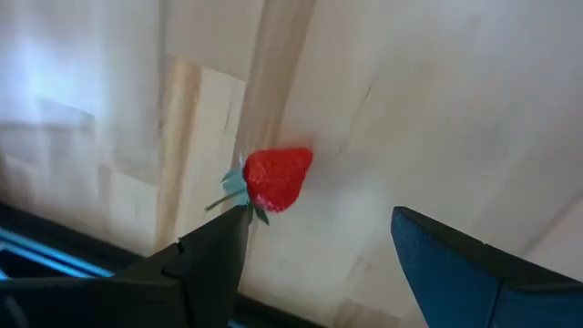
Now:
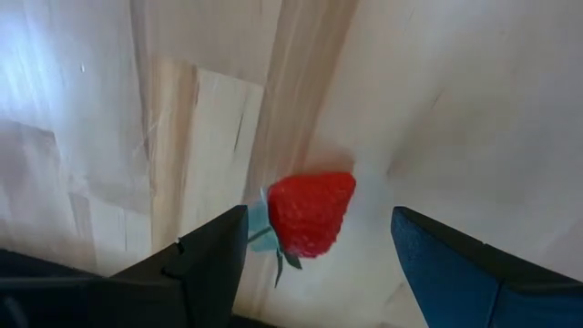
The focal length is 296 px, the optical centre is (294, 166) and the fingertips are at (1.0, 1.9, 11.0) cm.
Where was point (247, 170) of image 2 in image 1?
[234, 146]
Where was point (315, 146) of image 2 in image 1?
[284, 127]
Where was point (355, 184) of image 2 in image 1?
[312, 157]
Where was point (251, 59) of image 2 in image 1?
[238, 59]
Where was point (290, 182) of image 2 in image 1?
[262, 154]
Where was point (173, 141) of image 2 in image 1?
[180, 122]
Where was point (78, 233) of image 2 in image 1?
[98, 201]
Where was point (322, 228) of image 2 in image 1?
[284, 186]
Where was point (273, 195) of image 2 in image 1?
[248, 164]
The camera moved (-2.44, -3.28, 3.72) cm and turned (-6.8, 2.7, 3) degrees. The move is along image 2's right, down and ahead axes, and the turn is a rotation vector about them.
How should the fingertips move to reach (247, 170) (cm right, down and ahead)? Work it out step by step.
In image 1: (234, 146)
Lens distortion: small
Corrected for the turn = (234, 146) rotated by (6.8, -2.7, -3) degrees = (216, 113)
Disparity in y = 113 - 170 = -57 px
Pixels from centre = 113 - 166 = -53 px
Depth = (focal length × move down - pixels from centre × move ahead) / disparity = (296 × (-3.28) - (-53) × 3.72) / (-57) = (-970.88 - (-197.16)) / (-57) = -773.72 / (-57) = 13.6 cm
Right of the camera = (x - centre x) × depth / focal length = (247 - 294) × 13.6 / 296 = -2.2 cm
Down from the camera = (y - centre y) × depth / focal length = (170 - 166) × 13.6 / 296 = 0.2 cm
From the fingertips = (right, down, depth) - fingertips = (-2.2, 0.2, 13.6) - (1.0, 1.9, 11.0) = (-3.2, -1.7, 2.6) cm
Would the fingertips close on that exact spot? no
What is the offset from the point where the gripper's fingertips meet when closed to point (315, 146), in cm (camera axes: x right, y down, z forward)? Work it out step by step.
In image 1: (284, 127)
Lens distortion: small
Corrected for the turn = (284, 127) rotated by (6.8, -2.7, -3) degrees = (267, 91)
Disparity in y = 91 - 146 = -55 px
Pixels from centre = 91 - 166 = -75 px
Depth = (focal length × move down - pixels from centre × move ahead) / disparity = (296 × (-3.28) - (-75) × 3.72) / (-55) = (-970.88 - (-279)) / (-55) = -691.88 / (-55) = 12.6 cm
Right of the camera = (x - centre x) × depth / focal length = (315 - 294) × 12.6 / 296 = 0.9 cm
Down from the camera = (y - centre y) × depth / focal length = (146 - 166) × 12.6 / 296 = -0.9 cm
From the fingertips = (right, down, depth) - fingertips = (0.9, -0.9, 12.6) - (1.0, 1.9, 11.0) = (-0.1, -2.8, 1.6) cm
Would the fingertips close on that exact spot? no
